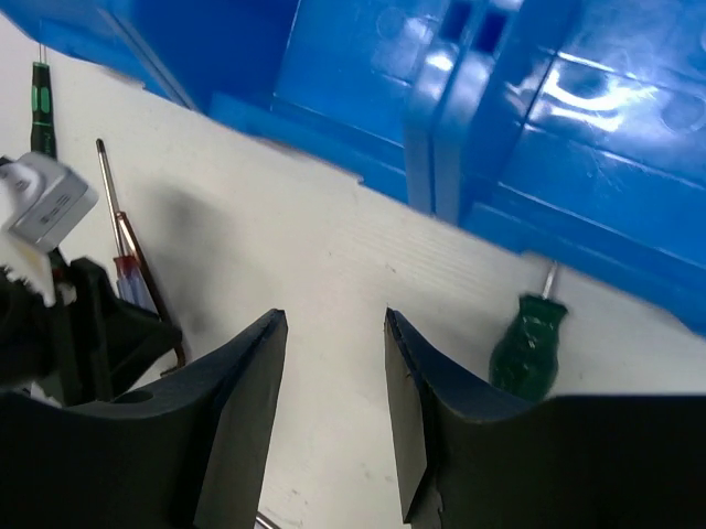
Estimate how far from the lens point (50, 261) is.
Close to 22.0 centimeters.

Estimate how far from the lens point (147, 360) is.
Close to 31.5 centimeters.

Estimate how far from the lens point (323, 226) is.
Close to 28.5 centimeters.

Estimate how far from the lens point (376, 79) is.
Close to 24.9 centimeters.

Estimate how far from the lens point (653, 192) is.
Close to 20.3 centimeters.

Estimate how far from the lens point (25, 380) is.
Close to 24.1 centimeters.

